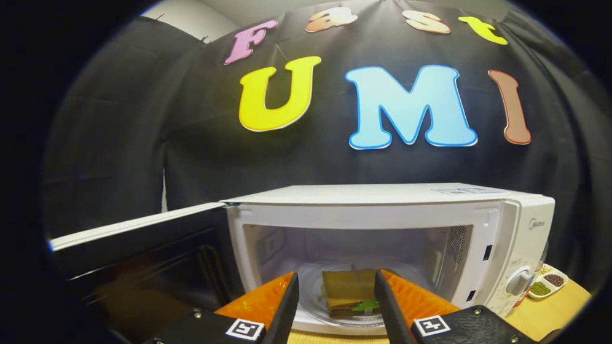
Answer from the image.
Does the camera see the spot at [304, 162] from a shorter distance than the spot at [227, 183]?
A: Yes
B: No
A
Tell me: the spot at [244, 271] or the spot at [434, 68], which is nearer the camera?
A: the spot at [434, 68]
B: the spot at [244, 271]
B
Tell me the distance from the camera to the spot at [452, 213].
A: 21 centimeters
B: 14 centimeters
B
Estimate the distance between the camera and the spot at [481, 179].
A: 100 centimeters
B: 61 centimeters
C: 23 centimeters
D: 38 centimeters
D
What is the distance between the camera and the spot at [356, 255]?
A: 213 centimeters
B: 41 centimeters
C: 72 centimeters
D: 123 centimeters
B
